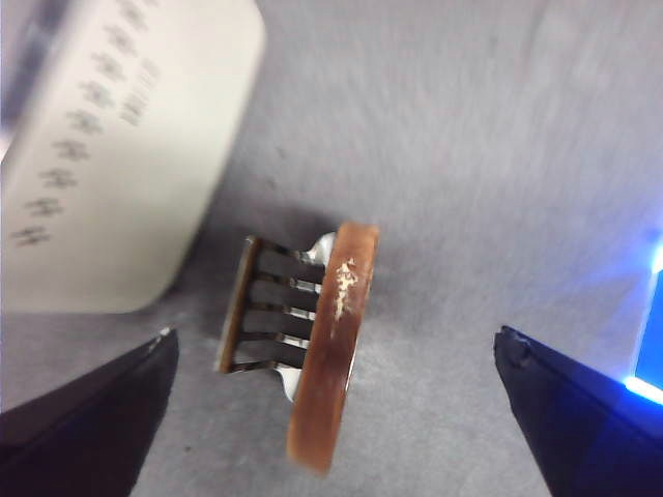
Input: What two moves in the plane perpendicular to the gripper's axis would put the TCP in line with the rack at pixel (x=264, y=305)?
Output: Left 1.9 inches / down 2.7 inches.
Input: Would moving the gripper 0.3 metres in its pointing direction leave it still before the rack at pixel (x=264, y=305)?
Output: No.
